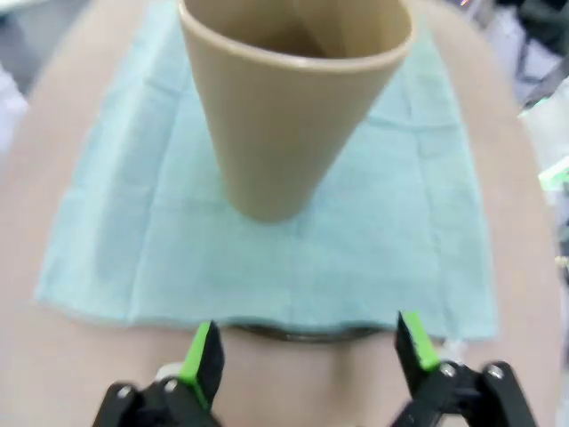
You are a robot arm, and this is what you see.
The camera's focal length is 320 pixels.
I'd like the distance from the camera to pixel (263, 267). [inches]
=> 8.8
Compared with pixel (321, 103), is pixel (40, 306) farther from the camera?
=> yes
Tell me how far it is between pixel (291, 33) and pixel (40, 306). [inches]
=> 10.0
I'd like to know which is nearer the camera: pixel (436, 116) or pixel (79, 253).
=> pixel (79, 253)
Answer this for the image: pixel (291, 33) closer to the camera than pixel (352, 380)?
=> yes
Please give distance of pixel (321, 103) from pixel (436, 116). [inches]
=> 9.9
